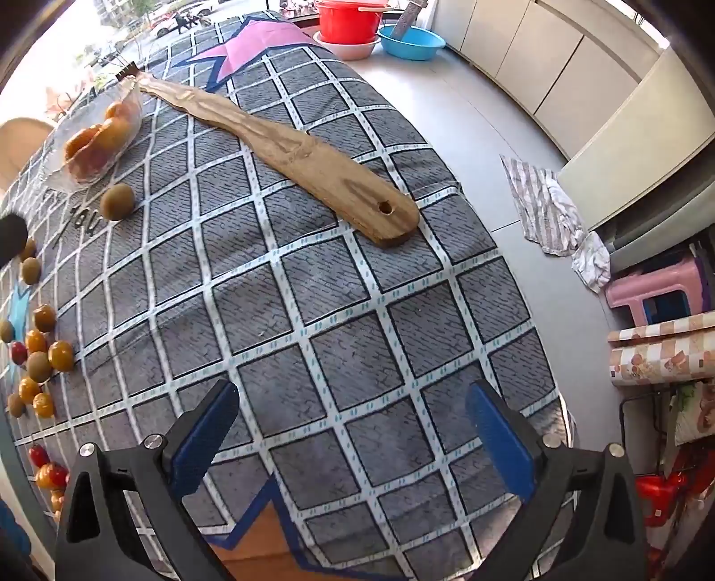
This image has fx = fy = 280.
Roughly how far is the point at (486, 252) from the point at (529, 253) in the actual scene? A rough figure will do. 30in
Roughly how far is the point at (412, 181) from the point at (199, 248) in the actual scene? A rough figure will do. 4in
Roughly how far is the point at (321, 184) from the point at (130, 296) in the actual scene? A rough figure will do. 4in
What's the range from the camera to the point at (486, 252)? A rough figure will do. 5in
